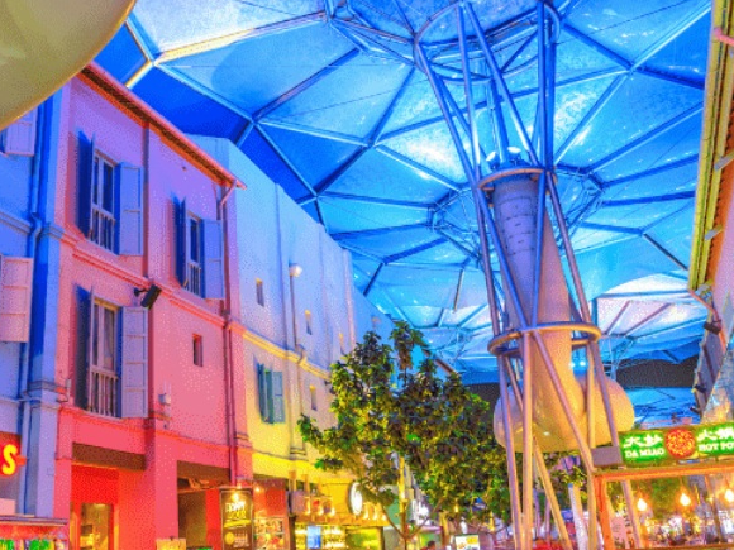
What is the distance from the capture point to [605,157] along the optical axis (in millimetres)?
23147

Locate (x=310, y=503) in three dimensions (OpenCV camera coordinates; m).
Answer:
(-1.53, 5.90, 21.22)

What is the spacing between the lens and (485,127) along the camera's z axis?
22085mm

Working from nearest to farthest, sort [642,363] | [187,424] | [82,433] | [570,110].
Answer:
[82,433] → [187,424] → [570,110] → [642,363]

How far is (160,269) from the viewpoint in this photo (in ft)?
54.0

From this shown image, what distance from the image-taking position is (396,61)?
59.1 ft

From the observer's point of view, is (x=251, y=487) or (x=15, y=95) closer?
(x=15, y=95)

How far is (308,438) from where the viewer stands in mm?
20565

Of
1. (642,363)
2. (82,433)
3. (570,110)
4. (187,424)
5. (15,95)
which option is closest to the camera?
(15,95)

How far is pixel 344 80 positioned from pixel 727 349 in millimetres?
9629

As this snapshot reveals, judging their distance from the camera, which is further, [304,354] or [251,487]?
[304,354]

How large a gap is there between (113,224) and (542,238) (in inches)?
312

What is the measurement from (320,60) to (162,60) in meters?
3.48

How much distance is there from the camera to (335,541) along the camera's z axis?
2180 cm

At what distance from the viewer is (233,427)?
18.1 m

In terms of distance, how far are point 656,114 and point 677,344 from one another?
1114 inches

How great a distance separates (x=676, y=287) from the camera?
35292mm

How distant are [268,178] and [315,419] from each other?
7.18m

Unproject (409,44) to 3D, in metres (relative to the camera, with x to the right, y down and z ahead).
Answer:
(0.79, -4.55, 16.09)

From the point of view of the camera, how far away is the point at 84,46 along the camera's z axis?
2.89 metres

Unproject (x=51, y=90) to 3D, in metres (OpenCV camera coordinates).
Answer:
(-1.28, -0.75, 3.13)

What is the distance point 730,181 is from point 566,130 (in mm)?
7501

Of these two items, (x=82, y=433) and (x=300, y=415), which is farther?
(x=300, y=415)
